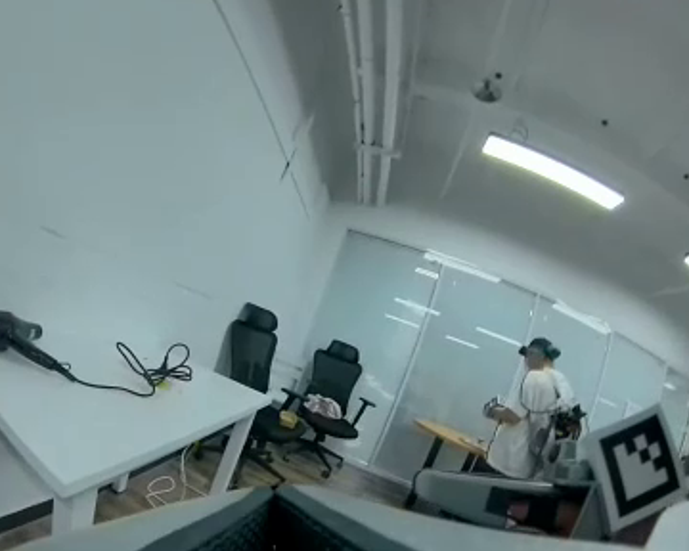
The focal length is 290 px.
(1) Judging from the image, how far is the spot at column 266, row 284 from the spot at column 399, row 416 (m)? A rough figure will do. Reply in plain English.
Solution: Close to 1.9 meters.
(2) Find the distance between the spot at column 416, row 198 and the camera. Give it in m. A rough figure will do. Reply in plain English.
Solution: Somewhere near 3.5 meters.
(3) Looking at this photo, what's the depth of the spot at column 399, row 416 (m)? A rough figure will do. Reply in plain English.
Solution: Its depth is about 2.8 meters.
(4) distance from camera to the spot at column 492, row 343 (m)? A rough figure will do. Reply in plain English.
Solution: 3.0 meters.
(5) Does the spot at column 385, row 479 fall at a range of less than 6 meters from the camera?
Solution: Yes
